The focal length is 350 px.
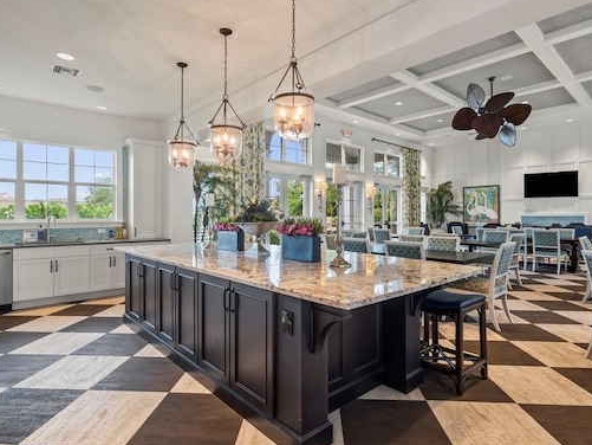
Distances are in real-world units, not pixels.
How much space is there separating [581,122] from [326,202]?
24.3ft

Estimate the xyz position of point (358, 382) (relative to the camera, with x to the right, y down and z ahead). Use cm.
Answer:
(43, 111, 247)

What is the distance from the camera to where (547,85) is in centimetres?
678

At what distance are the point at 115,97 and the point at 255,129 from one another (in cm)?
283

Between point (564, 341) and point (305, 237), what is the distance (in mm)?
2915

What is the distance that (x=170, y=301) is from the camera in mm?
3163

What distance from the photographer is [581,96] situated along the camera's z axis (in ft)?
24.4

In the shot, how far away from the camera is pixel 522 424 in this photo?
7.06 feet

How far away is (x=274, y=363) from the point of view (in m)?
2.02

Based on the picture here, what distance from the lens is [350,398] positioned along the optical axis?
7.93 ft

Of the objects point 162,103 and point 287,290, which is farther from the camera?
point 162,103

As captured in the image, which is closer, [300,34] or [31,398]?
[31,398]

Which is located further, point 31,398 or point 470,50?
point 470,50

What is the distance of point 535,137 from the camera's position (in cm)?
1054

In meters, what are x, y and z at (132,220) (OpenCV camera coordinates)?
(-2.84, -0.03, 6.13)

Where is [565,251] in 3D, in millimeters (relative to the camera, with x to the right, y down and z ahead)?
(5972, 637, 7844)

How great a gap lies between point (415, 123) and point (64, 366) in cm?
966

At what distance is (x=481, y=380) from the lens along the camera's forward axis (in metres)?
2.73

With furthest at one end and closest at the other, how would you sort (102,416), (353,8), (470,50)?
(470,50) > (353,8) > (102,416)

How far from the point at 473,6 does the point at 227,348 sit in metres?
2.95

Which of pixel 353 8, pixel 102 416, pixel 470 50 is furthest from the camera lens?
pixel 470 50

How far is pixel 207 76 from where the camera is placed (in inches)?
176

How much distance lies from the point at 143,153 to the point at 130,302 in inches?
122
